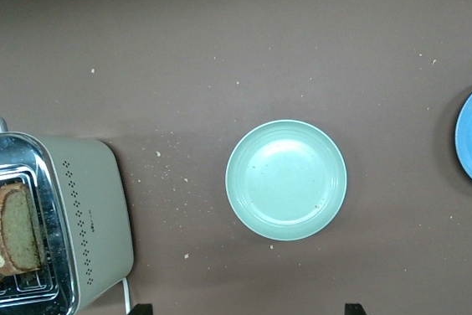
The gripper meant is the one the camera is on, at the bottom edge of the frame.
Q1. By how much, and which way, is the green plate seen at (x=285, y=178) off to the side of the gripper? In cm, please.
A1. 3.5 centimeters to the right, more or less.

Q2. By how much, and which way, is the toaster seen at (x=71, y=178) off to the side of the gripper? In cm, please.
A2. 24.7 centimeters to the left, more or less.

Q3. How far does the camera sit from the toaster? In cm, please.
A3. It's 41.7 centimeters away.

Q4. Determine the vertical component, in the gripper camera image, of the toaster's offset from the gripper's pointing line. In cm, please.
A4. Looks like 5.3 centimeters up.

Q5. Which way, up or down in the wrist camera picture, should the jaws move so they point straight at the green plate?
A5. I'd say up.

